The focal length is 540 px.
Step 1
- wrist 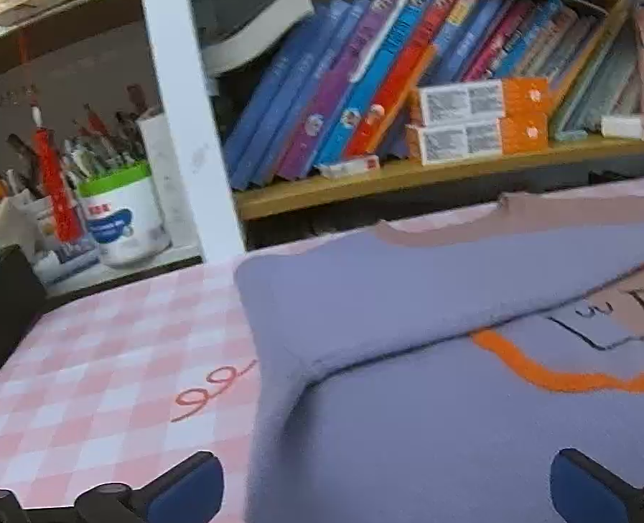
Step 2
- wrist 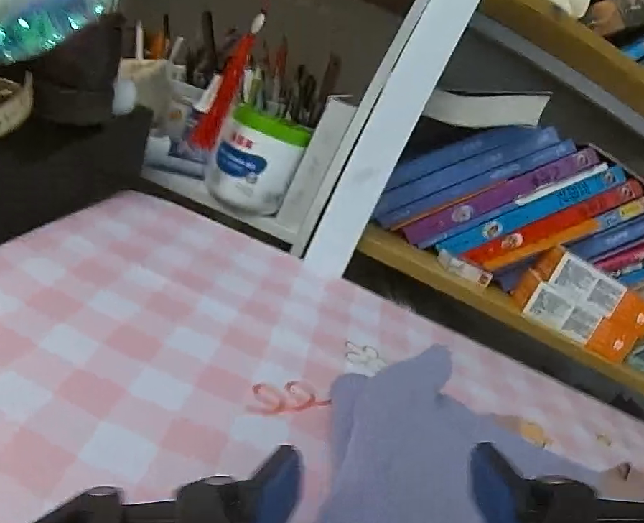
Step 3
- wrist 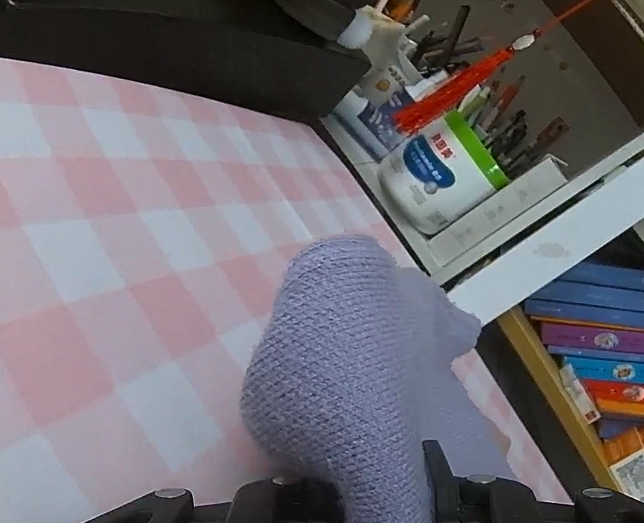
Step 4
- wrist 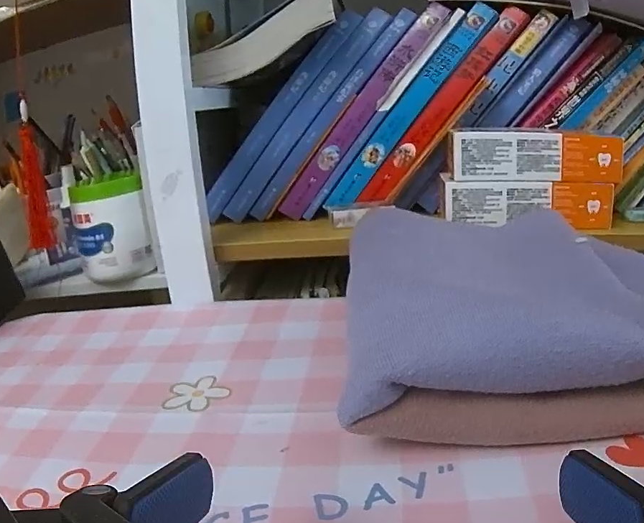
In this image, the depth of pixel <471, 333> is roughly twenty centimetres.
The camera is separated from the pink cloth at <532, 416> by twenty centimetres.
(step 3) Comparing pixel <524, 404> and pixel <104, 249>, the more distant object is pixel <524, 404>.
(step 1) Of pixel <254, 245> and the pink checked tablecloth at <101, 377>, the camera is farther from pixel <254, 245>.
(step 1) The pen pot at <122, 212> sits fifty-four centimetres from the camera.
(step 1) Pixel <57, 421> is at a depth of twenty-eight centimetres.
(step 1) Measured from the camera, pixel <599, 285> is twenty-eight centimetres away.
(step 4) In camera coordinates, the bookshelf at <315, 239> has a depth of forty-three centimetres.
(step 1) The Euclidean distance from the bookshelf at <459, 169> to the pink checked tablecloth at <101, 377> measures thirty-eight centimetres.
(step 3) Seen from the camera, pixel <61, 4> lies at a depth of nineteen centimetres.
